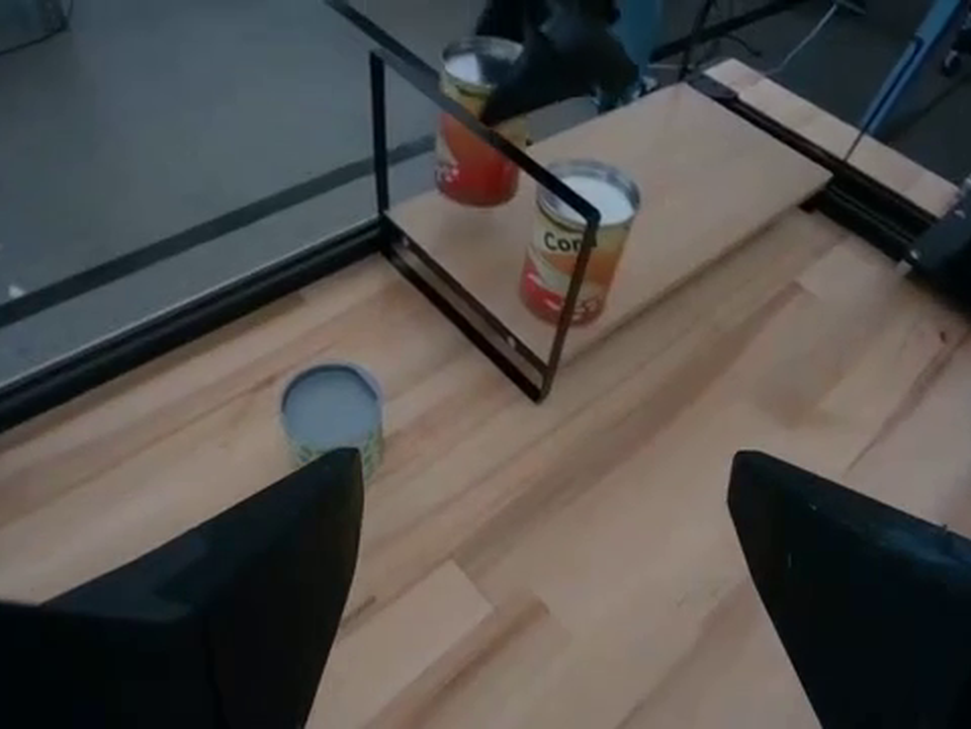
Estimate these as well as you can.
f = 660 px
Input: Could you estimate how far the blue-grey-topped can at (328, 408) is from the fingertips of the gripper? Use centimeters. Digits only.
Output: 33
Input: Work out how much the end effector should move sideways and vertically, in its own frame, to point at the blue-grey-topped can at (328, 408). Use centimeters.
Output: left: 12, then down: 11
